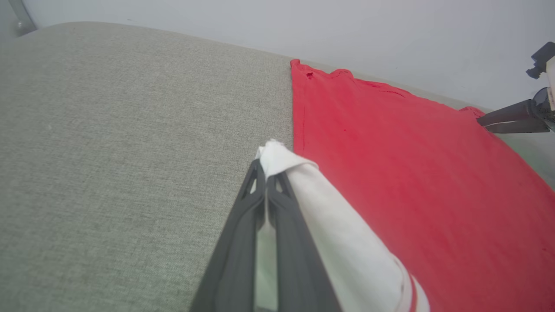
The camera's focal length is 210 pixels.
far object pixel (491,86) vs the pale wall at pixel (346,30): Pixel (491,86).
pixel (120,280) z-depth: 11.8 cm.
pixel (307,27) rearward offset from pixel (228,52): 16.2 cm.
estimated depth of pixel (77,291): 11.1 cm.
camera-nearest of pixel (440,19) and pixel (128,49): Pixel (128,49).
Euclidean distance pixel (128,49) to the pale wall at pixel (346,30): 44.6 cm.
pixel (440,19) / pixel (228,52) distance: 48.6 cm.
